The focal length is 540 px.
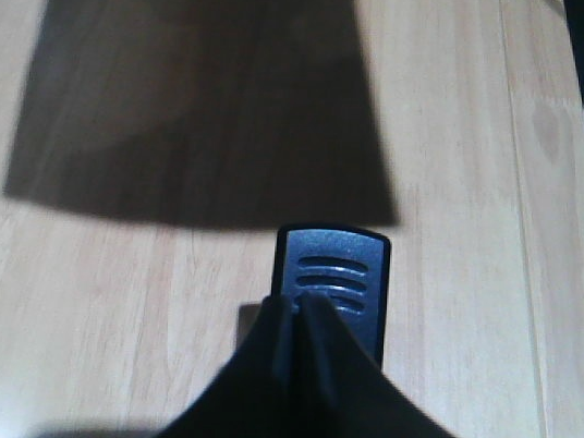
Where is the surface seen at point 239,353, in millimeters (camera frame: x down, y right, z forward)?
(23, -9, 92)

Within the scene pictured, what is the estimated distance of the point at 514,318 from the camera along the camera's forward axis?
231mm

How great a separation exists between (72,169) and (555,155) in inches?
9.10

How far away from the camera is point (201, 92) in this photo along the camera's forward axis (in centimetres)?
27.0

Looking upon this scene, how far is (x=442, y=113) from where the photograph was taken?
277mm

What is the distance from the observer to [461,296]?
23.3cm

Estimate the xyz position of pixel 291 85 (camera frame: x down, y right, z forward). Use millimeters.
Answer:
(-68, -1, 276)

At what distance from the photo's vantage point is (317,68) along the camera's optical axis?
283 mm

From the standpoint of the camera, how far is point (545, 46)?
1.004 ft

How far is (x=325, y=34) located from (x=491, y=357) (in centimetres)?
18.3

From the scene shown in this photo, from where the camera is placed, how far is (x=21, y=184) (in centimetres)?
24.0

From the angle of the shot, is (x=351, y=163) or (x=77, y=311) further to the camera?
(x=351, y=163)

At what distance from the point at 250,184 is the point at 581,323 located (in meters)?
0.15

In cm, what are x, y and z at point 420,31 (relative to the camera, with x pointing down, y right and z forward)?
(-10.6, 7.2, 30.3)

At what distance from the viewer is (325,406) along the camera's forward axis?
7.7cm

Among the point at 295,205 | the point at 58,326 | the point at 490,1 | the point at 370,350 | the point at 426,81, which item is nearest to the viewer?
the point at 370,350

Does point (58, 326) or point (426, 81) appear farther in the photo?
point (426, 81)

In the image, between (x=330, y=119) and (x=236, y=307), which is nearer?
(x=236, y=307)

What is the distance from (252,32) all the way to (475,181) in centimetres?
14.0

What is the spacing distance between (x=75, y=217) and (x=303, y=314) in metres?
0.16

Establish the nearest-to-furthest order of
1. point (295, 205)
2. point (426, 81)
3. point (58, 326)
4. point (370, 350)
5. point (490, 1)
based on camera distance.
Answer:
point (370, 350) → point (58, 326) → point (295, 205) → point (426, 81) → point (490, 1)

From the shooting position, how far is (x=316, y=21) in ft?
0.98

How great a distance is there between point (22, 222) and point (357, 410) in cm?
20.1
